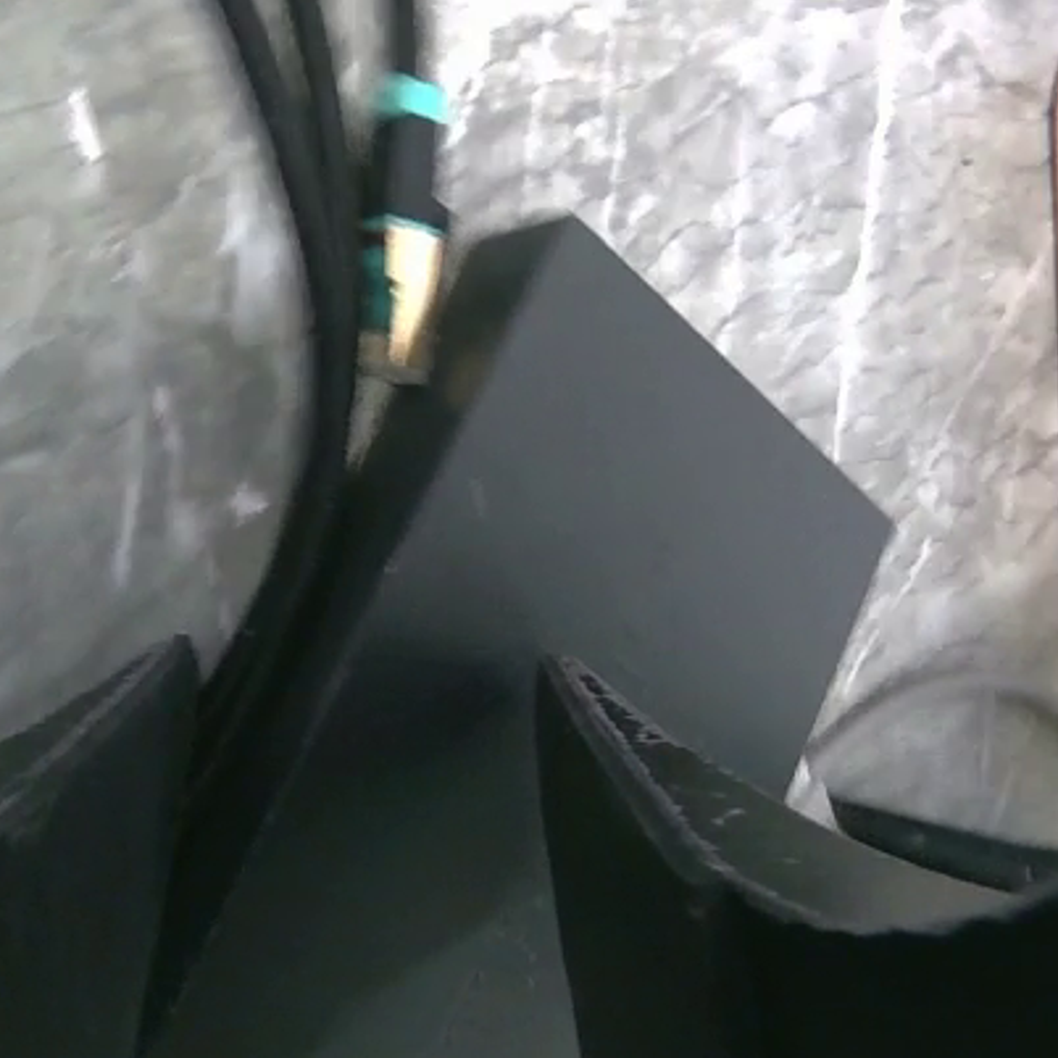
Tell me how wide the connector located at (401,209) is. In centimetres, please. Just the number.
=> 1.4
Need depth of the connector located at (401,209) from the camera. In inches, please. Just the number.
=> 6.3
